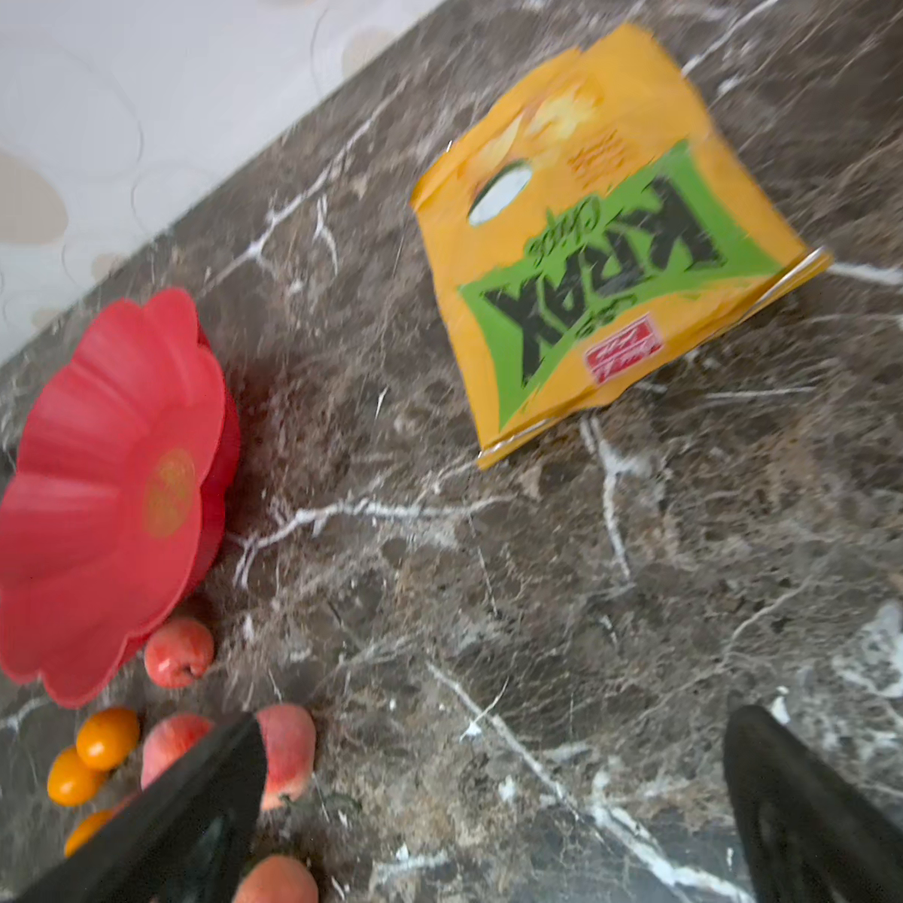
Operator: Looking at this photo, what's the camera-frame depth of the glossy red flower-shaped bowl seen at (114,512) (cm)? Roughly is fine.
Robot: 40
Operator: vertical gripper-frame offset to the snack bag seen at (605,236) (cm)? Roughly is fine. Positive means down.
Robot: -7
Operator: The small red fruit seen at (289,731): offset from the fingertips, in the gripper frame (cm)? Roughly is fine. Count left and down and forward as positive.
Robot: (10, 14, 10)
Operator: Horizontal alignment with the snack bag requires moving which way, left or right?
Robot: right
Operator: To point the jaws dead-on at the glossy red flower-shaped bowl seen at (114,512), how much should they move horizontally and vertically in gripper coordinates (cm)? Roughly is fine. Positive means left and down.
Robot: (30, 13)
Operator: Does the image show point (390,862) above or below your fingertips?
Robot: Below.
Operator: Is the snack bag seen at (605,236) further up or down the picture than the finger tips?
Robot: Up.
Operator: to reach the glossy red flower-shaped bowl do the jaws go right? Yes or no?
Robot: No.
